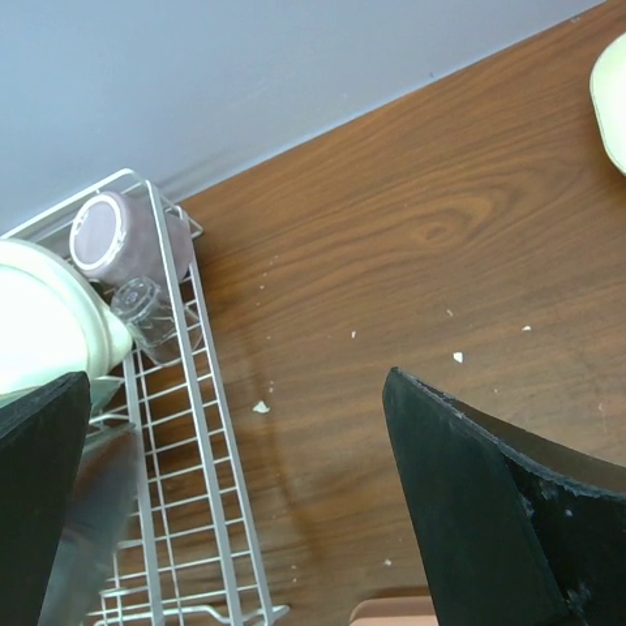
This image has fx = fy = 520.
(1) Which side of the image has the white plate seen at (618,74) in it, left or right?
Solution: Right.
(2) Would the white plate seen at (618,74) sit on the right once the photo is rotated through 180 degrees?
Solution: No.
